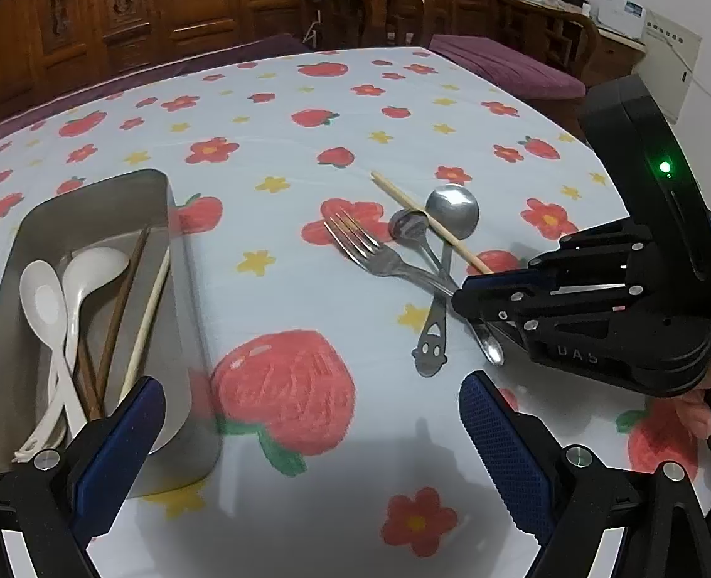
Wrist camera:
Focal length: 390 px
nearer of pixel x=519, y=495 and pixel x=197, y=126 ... Pixel x=519, y=495
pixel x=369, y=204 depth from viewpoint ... 12.0 inches
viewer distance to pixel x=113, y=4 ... 30.3 inches
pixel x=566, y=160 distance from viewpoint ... 15.3 inches
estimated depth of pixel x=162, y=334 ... 8.4 inches
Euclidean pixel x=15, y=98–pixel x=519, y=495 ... 58.4 inches
